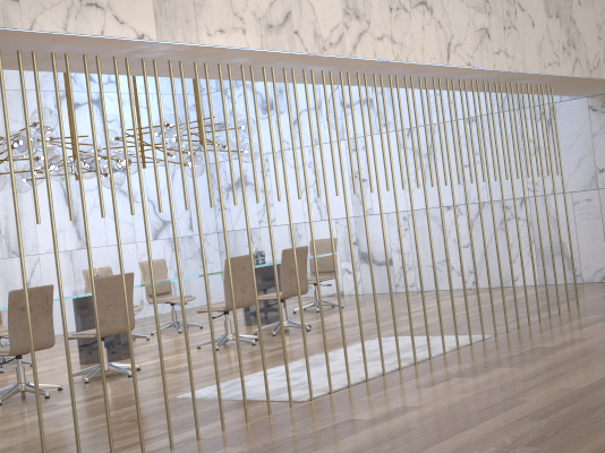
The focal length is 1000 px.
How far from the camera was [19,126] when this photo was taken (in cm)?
1483

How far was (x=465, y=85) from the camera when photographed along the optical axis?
9607 mm

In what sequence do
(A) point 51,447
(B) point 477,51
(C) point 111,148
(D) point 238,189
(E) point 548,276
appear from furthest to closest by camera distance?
1. (D) point 238,189
2. (E) point 548,276
3. (C) point 111,148
4. (B) point 477,51
5. (A) point 51,447

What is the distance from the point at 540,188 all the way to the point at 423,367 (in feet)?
21.7

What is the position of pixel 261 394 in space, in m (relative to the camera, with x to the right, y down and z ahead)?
(-0.32, 1.29, 7.75)

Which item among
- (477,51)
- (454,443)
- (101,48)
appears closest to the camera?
(454,443)

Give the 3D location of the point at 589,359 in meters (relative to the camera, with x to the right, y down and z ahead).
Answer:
(2.18, 1.01, 7.84)

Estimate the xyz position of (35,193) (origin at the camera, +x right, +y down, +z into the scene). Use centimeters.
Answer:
(-150, -19, 556)

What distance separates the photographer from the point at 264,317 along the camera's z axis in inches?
521

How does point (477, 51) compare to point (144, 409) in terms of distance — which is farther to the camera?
point (477, 51)

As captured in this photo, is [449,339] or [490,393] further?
[449,339]

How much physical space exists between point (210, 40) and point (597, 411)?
3272 millimetres

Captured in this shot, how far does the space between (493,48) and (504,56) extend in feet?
0.75

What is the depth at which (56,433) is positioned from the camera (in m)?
7.13

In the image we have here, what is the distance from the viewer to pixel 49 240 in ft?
49.5

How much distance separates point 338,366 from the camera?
8.72 meters

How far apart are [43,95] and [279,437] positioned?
10.4 metres

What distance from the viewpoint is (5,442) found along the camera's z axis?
7.00 metres

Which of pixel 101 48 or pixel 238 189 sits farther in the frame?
pixel 238 189

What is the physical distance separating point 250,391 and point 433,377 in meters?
1.42

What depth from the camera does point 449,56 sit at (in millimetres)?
8847

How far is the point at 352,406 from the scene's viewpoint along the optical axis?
6.98 meters

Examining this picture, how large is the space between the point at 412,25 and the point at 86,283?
5.79 m
